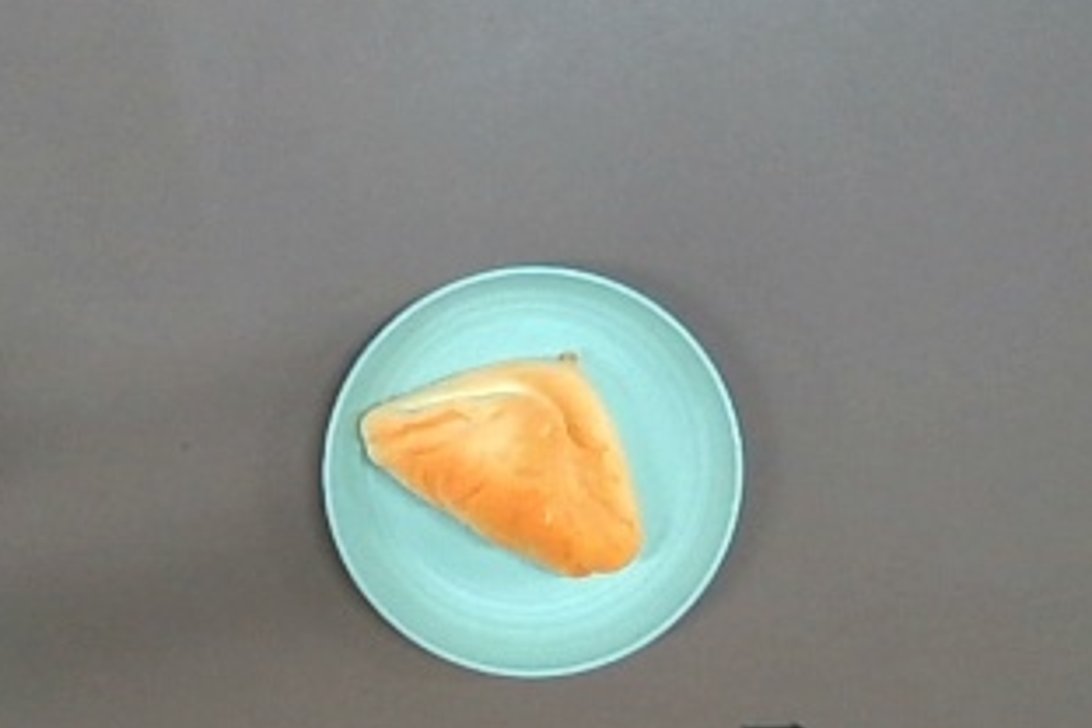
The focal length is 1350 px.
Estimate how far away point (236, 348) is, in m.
0.657
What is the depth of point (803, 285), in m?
0.655
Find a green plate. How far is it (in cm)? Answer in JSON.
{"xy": [481, 607], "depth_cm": 65.6}
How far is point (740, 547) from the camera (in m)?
0.666
